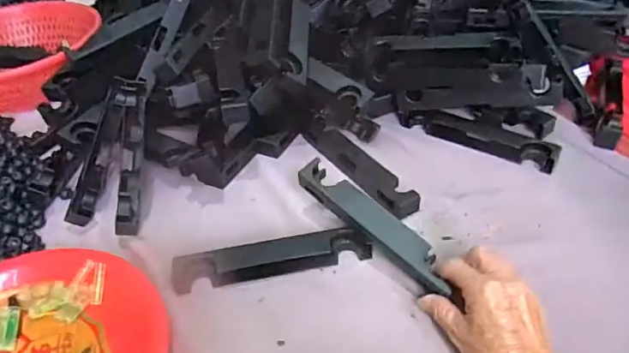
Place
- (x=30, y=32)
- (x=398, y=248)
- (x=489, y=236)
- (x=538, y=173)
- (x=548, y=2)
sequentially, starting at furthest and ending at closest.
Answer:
(x=30, y=32) → (x=548, y=2) → (x=538, y=173) → (x=489, y=236) → (x=398, y=248)

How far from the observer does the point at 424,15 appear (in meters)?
0.698

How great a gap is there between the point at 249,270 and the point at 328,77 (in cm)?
28.0

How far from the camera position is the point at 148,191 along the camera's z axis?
62.6cm

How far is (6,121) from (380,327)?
2.132ft

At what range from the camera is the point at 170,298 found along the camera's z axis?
496mm

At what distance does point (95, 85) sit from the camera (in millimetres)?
683

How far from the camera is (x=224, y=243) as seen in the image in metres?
0.558

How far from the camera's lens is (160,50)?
26.81 inches

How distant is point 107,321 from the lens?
1.574ft

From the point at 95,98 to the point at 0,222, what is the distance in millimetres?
198

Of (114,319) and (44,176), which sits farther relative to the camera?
(44,176)

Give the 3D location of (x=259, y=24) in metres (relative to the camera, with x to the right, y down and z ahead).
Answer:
(-0.075, -0.205, 0.688)

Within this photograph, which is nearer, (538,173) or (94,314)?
(94,314)

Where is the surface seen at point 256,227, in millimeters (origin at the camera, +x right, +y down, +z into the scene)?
(-64, 57, 568)

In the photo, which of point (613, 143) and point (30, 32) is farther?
point (30, 32)

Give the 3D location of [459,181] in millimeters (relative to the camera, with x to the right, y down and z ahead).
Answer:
(172, 6, 605)

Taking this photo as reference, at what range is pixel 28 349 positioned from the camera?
0.463 m

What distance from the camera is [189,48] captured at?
2.259 feet

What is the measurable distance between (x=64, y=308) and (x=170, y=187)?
0.624ft

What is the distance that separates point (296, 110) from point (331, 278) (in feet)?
0.834

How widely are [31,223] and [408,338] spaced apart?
1.447 feet

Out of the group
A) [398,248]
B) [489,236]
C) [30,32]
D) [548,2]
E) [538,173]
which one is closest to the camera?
[398,248]
